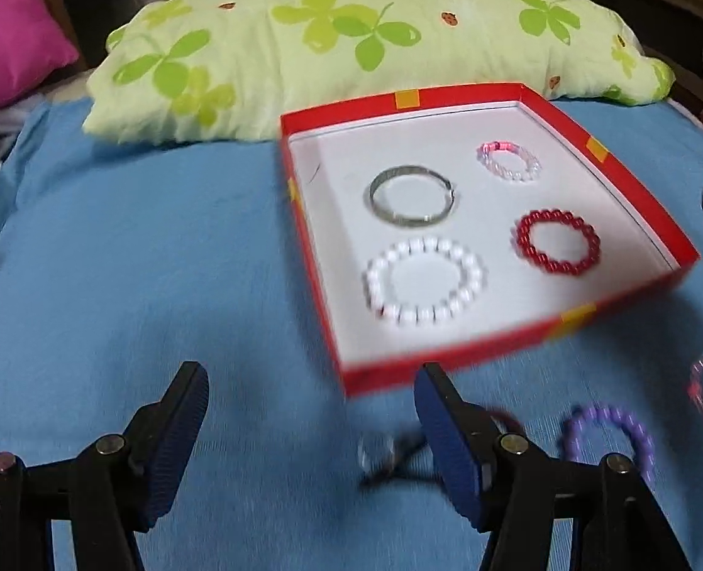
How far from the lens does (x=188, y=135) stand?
13.96 inches

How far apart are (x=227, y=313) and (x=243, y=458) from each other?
0.304 ft

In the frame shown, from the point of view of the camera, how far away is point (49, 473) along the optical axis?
59 millimetres

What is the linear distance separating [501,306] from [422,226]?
0.079m

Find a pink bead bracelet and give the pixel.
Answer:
(508, 161)

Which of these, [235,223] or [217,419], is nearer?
[217,419]

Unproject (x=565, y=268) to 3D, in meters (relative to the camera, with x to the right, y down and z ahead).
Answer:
(0.138, -0.009, 0.220)

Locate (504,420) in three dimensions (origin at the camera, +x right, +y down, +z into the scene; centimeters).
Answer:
(7.7, 6.7, 17.3)

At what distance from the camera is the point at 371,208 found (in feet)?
0.897

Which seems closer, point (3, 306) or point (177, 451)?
point (177, 451)

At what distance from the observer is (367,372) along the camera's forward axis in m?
0.169

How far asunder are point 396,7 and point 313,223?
27.3 cm

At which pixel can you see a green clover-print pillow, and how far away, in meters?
(371, 45), 0.336 meters

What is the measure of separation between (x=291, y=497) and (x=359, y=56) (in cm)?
37.6

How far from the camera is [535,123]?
0.342 meters

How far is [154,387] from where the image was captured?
197 mm

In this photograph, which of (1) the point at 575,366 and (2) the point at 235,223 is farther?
(2) the point at 235,223

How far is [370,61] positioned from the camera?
341mm

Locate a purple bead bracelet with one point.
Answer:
[607, 435]

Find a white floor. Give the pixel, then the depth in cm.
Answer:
(581,189), 27.5 cm

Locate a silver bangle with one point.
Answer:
[411, 201]

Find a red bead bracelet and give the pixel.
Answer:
(556, 241)

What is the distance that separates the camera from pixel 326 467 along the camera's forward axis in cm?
16.9
